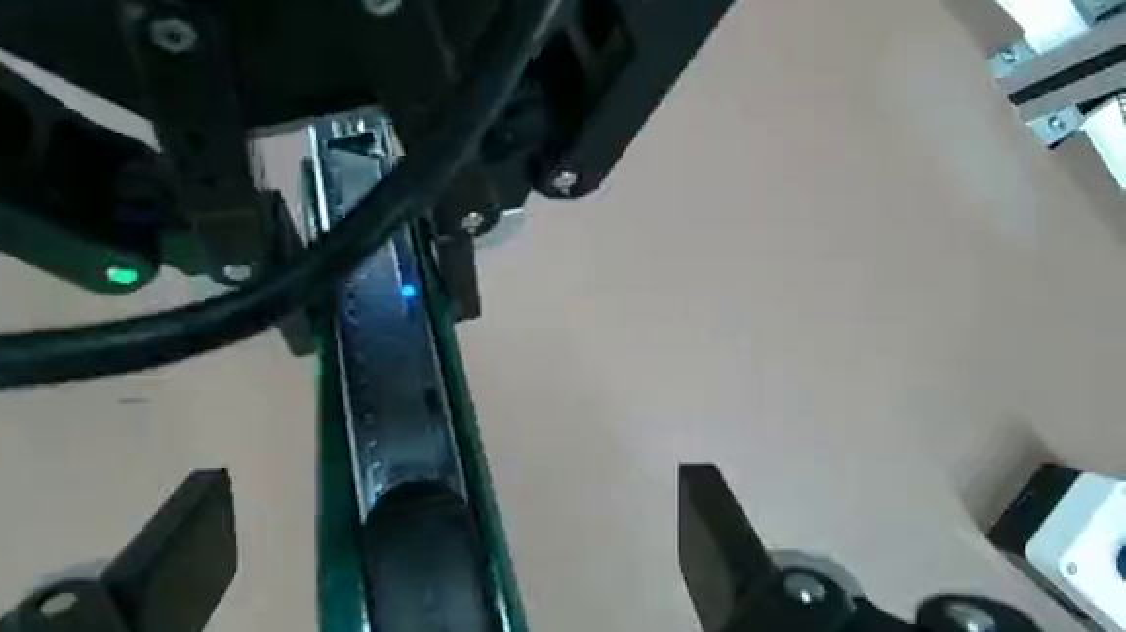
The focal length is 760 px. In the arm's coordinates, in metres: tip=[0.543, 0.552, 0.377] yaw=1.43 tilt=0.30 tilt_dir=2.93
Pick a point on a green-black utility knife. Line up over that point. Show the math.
Green-black utility knife: at (395, 389)
Going straight down, the gripper lands at: (462, 470)
Error right in the image ≈ -0.013 m
Error up in the image ≈ 0.017 m
Image right, in the arm's axes = (cos(yaw), sin(yaw)) = (cos(1.43), sin(1.43)) = (0.140, 0.990)
Image up, in the arm's axes = (-sin(yaw), cos(yaw)) = (-0.990, 0.140)
Move = error right * image right + error up * image up = -0.013 * (0.140, 0.990) + 0.017 * (-0.990, 0.140) = (-0.019, -0.010) m
New position = tip + move = (0.543, 0.552) + (-0.019, -0.010) = (0.524, 0.542) m
Length of the move = sqrt((-0.019)^2 + (-0.010)^2) = 0.021 m
Lined up already (within 0.02 m)? 0.021 >= 0.02, so no
